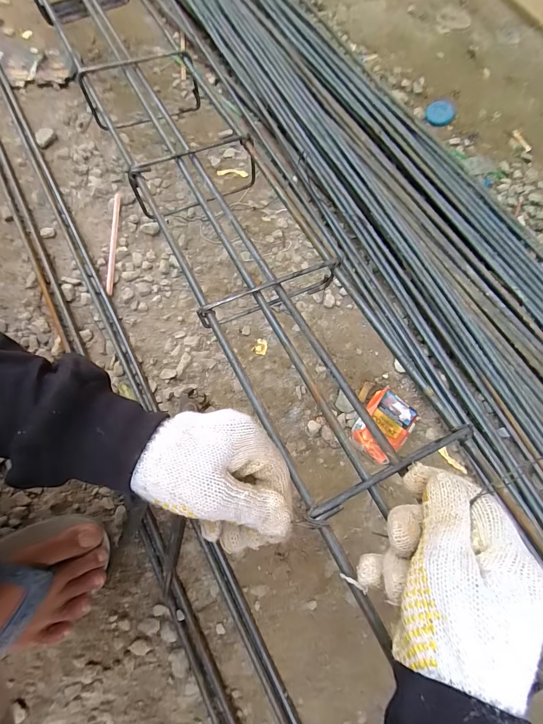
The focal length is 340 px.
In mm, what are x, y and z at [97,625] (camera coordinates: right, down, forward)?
(-182, 277, 355)

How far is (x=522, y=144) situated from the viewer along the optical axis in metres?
0.62

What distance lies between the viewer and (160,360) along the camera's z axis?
1.527 ft

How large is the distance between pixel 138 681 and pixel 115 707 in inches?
1.13

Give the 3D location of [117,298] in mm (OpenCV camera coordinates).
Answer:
(-228, -94, 499)

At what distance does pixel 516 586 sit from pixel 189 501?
0.17 m

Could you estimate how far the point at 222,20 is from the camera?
2.457ft

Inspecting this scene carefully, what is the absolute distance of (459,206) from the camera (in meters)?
0.57

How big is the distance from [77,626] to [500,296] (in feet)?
2.22

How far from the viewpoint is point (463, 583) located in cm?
16.4

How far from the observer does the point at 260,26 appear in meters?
0.73

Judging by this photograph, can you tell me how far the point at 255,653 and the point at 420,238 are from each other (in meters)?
0.59

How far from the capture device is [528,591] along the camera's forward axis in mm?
163

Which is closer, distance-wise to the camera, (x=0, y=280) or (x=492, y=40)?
(x=0, y=280)

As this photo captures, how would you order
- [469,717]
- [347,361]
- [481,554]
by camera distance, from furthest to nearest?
[347,361] → [481,554] → [469,717]

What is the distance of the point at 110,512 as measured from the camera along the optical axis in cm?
38.5

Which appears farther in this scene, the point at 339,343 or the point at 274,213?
the point at 274,213

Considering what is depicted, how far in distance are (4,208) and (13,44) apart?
19.10 inches

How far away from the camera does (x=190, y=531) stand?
0.39 meters

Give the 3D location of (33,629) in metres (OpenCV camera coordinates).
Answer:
(-0.228, 0.256, 0.323)

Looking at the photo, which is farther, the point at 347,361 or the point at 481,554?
the point at 347,361

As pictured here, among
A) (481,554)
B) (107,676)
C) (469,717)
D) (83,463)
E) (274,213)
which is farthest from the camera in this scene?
(274,213)

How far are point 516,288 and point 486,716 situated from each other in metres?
0.54
